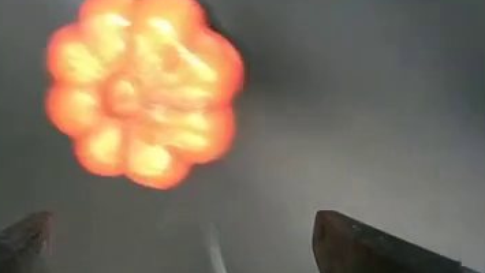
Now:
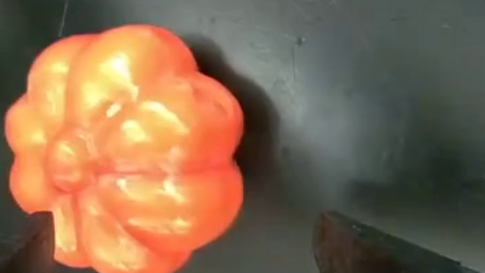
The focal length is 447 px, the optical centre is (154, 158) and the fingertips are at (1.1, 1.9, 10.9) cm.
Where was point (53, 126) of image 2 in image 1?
[111, 64]
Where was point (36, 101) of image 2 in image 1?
[90, 40]
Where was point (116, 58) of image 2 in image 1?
[163, 18]
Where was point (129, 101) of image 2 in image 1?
[172, 54]
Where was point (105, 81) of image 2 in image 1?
[155, 35]
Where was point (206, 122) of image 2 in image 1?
[226, 74]
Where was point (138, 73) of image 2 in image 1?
[182, 33]
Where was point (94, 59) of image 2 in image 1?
[145, 16]
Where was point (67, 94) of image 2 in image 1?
[123, 41]
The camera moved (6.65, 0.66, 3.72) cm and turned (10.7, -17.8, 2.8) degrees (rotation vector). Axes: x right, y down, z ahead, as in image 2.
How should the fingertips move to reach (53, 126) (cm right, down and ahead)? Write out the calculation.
Match in image 1: (111, 64)
Lens distortion: small
With the camera's turn undone = (111, 64) rotated by (-10.7, 17.8, -2.8) degrees = (249, 147)
Shift in x = 249 - 53 = 196 px
Pixels from centre = 249 - 154 = 95 px
Depth = (focal length * move right - pixels from centre * move ahead) / shift = (447 * 6.65 - 95 * 3.72) / 196 = (2972.55 - 353.4) / 196 = 2619.15 / 196 = 13.4 cm
Right of the camera = (x - centre x) * depth / focal length = (53 - 154) * 13.4 / 447 = -3.0 cm
Down from the camera = (y - centre y) * depth / focal length = (126 - 158) * 13.4 / 447 = -1.0 cm
From the fingertips = (right, down, depth) - fingertips = (-3.0, -1.0, 13.4) - (1.1, 1.9, 10.9) = (-4.1, -2.9, 2.5) cm
If I closed now, would that point be between the fingertips? no
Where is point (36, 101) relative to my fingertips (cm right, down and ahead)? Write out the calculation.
Match in image 1: (90, 40)
Lens distortion: small
With the camera's turn undone = (90, 40) rotated by (-10.7, 17.8, -2.8) degrees = (227, 126)
Shift in x = 227 - 36 = 191 px
Pixels from centre = 227 - 154 = 73 px
Depth = (focal length * move right - pixels from centre * move ahead) / shift = (447 * 6.65 - 73 * 3.72) / 191 = (2972.55 - 271.56) / 191 = 2700.99 / 191 = 14.1 cm
Right of the camera = (x - centre x) * depth / focal length = (36 - 154) * 14.1 / 447 = -3.7 cm
Down from the camera = (y - centre y) * depth / focal length = (101 - 158) * 14.1 / 447 = -1.8 cm
From the fingertips = (right, down, depth) - fingertips = (-3.7, -1.8, 14.1) - (1.1, 1.9, 10.9) = (-4.8, -3.7, 3.2) cm
If I closed now, would that point be between the fingertips? no
